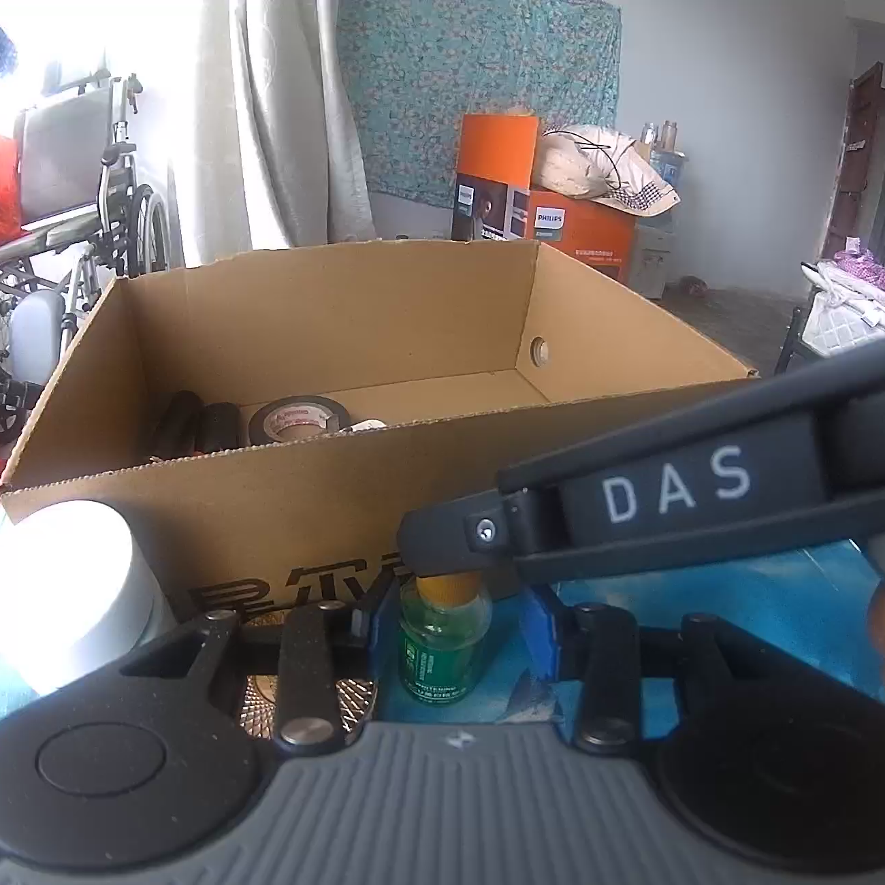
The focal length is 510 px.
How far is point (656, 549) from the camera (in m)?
0.065
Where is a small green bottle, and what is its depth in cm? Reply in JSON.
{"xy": [444, 613], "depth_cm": 15.7}
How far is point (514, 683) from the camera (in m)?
0.206
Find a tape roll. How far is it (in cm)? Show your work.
Position in the image: (289, 419)
Edge pixels: (248, 427), (345, 408)
Size in pixels = sqrt((345 - 248)^2 + (427 - 408)^2) = 99 px
Actual size: about 6.5 cm
Distance = focal length * actual size / size in pixels = 510 * 6.5 / 99 = 33.5 cm
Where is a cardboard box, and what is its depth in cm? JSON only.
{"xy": [433, 339], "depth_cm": 38.5}
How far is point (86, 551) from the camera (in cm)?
10.3
